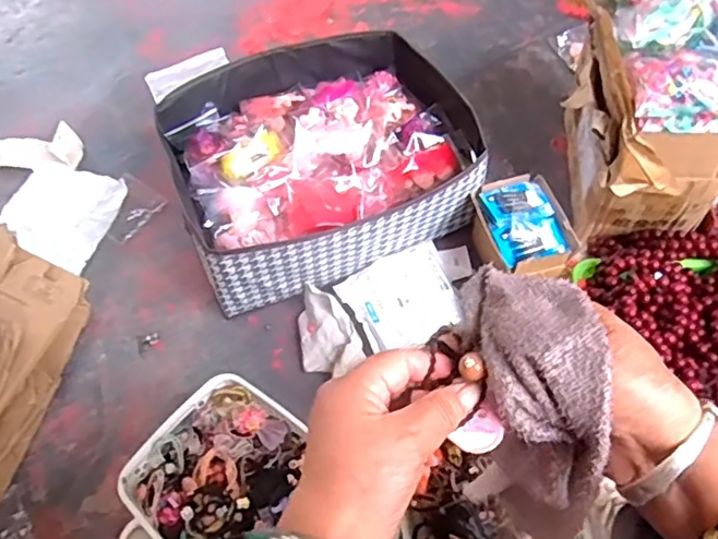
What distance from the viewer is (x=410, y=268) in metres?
0.932

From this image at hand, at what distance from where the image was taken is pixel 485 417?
33.1cm

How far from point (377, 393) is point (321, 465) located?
4.6 cm

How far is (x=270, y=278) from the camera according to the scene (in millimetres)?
855

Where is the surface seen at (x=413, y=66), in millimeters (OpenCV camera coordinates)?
(84, -316, 975)

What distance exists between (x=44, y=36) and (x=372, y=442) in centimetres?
138.0

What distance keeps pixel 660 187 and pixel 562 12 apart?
2.063 ft

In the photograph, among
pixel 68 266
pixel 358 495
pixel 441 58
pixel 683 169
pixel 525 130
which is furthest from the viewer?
pixel 441 58

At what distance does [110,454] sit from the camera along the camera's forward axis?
84.8cm

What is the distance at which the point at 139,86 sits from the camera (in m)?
1.221

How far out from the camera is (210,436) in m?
0.774

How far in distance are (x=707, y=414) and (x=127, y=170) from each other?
1.001 metres

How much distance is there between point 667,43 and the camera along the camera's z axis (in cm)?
75.1

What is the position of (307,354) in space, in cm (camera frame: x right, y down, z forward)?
(-7.3, 12.0, 89.0)

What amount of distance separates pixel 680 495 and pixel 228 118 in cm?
85.9

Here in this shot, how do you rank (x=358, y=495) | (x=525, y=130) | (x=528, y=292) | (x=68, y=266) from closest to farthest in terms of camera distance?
(x=358, y=495) → (x=528, y=292) → (x=68, y=266) → (x=525, y=130)

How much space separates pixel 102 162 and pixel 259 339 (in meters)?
0.465

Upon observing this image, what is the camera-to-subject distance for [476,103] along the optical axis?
1159 millimetres

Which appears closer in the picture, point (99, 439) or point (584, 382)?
point (584, 382)

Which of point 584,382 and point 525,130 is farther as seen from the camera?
point 525,130

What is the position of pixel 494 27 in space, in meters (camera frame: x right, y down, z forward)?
(0.273, -0.485, 1.262)

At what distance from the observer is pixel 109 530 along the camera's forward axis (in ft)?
2.602

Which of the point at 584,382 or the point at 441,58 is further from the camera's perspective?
the point at 441,58
